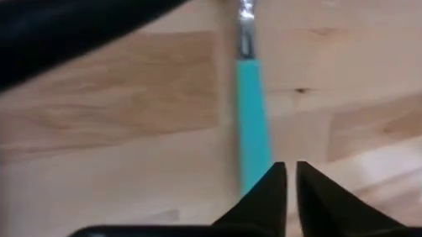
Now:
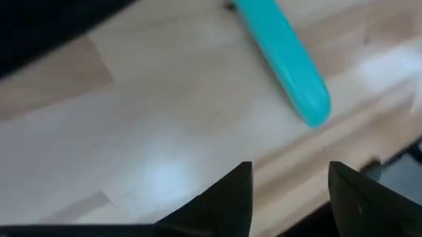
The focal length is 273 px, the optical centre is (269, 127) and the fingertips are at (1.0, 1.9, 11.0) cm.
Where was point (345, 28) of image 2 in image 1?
[369, 119]
